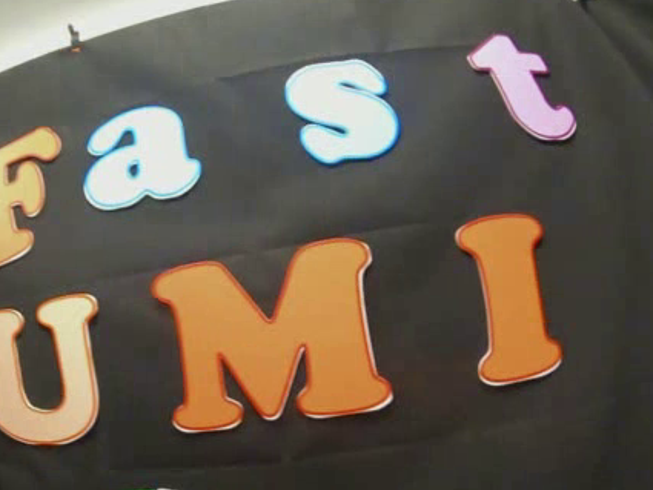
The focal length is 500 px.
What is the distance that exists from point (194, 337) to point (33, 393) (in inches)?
14.71

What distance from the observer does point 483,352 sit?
0.826 m

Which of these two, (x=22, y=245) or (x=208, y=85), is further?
(x=208, y=85)

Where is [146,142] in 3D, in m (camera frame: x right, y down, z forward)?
(-0.350, -0.252, 0.973)

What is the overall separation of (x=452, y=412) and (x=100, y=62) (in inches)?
44.46

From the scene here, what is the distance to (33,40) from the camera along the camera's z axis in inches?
45.00

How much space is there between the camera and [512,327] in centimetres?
83.8

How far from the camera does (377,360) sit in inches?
32.34

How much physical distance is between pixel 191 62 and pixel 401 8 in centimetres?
52.4

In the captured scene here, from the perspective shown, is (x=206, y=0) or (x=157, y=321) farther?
(x=206, y=0)

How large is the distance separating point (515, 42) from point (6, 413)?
149.3cm

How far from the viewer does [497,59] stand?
1.028 metres

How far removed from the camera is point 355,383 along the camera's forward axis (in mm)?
808

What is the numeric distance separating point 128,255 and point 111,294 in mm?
90

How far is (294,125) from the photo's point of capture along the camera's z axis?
970 millimetres

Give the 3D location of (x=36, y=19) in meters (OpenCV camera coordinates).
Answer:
(-0.757, -0.824, 1.186)

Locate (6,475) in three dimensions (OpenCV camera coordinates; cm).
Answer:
(-64.9, 55.6, 79.5)

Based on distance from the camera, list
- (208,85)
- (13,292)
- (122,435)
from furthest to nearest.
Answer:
1. (208,85)
2. (13,292)
3. (122,435)

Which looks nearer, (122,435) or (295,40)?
(122,435)

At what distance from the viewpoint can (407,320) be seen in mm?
842

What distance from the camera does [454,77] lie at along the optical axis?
1005 mm

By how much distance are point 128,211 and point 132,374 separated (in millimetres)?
363

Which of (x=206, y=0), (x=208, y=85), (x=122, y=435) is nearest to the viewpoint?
(x=122, y=435)
